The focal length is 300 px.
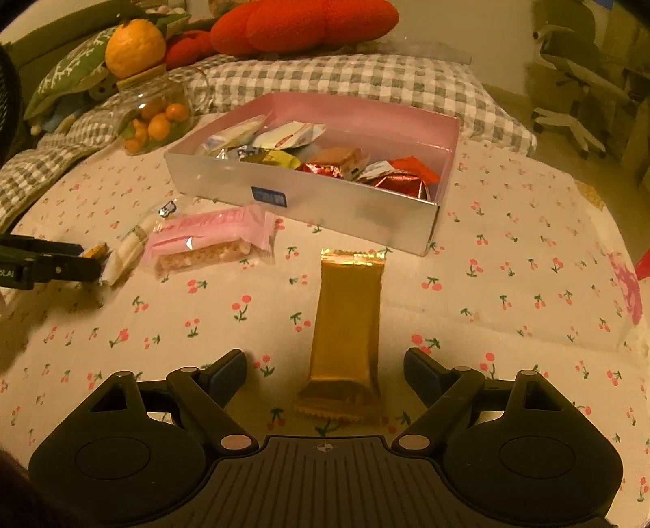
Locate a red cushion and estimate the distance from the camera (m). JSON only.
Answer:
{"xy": [305, 22], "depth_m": 0.346}

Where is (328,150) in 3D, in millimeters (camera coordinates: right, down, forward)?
(2, -118, 260)

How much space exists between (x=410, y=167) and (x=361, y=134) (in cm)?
11.8

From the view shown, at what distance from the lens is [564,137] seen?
1.29 meters

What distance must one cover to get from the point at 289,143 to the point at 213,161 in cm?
9.6

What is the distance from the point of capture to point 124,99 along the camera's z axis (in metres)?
0.33

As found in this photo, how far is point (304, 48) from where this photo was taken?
1.333 feet

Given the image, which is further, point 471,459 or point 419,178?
point 419,178

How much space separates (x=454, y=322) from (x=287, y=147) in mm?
229

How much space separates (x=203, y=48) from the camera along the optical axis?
2.021ft

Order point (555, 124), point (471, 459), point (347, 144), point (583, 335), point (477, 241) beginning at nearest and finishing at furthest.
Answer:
point (471, 459) → point (583, 335) → point (477, 241) → point (347, 144) → point (555, 124)

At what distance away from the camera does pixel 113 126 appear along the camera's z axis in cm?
38.7

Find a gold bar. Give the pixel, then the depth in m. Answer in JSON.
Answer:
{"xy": [345, 325], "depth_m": 0.164}

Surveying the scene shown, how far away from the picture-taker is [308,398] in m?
0.14

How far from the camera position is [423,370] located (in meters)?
0.11

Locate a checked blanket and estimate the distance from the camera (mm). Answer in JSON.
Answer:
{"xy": [345, 81], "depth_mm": 373}

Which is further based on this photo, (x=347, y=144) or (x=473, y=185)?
(x=347, y=144)

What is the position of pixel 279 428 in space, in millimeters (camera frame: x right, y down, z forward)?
(-23, 73, 135)

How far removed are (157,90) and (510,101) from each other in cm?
221.0

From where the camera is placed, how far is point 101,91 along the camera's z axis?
0.46m
